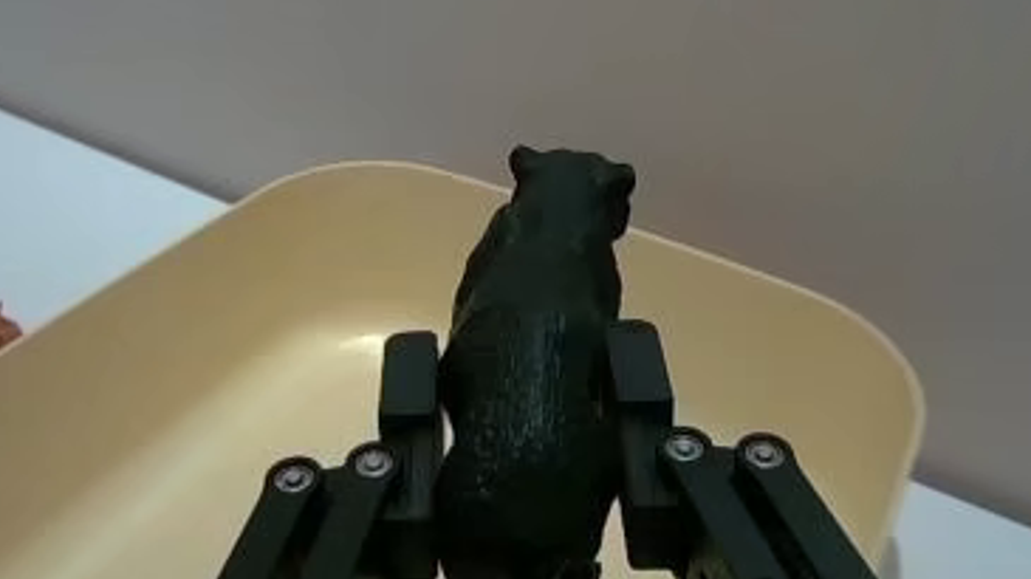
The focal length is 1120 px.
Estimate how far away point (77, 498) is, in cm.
36.5
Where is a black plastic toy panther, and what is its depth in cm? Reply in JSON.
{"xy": [538, 286], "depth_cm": 16.8}
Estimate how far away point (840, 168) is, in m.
0.368
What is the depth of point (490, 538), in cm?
14.6
